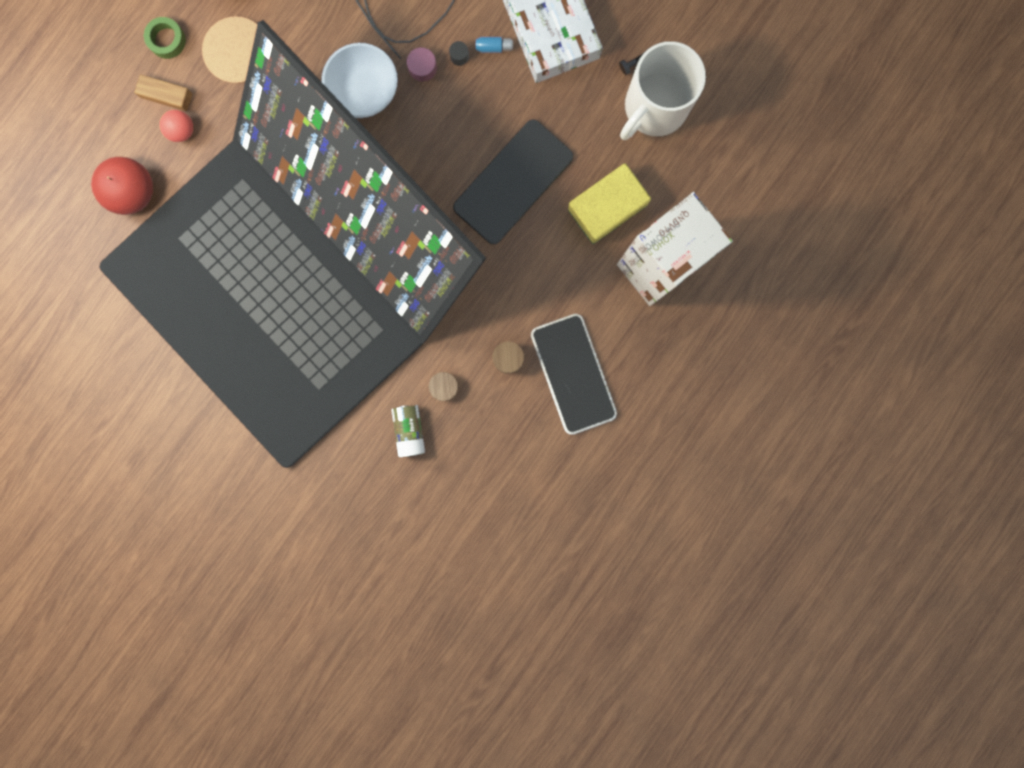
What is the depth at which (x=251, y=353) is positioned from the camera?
1232 mm

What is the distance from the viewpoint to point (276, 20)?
1.255 m

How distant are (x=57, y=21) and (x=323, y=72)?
14.12 inches

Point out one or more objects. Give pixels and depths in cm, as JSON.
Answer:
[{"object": "bowl", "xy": [361, 78], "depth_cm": 124.9}, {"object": "block", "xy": [163, 93], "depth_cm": 123.1}]

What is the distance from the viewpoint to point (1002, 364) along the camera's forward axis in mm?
1243

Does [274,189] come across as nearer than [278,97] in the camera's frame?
No

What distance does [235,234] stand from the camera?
123.6 centimetres

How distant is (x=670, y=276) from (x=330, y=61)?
0.528 meters

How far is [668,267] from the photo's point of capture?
1043 millimetres

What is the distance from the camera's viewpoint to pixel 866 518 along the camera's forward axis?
4.061ft

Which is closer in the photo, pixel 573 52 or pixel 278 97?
pixel 278 97

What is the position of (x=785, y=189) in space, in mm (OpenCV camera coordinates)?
(352, -250, 1249)

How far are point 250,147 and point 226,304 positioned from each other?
0.655 feet

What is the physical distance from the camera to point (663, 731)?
1.231m

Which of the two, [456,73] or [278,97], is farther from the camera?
[456,73]

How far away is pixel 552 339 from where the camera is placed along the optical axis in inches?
48.66

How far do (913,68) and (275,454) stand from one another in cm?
95.6

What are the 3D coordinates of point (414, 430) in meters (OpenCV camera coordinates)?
(-0.122, 0.058, 1.211)
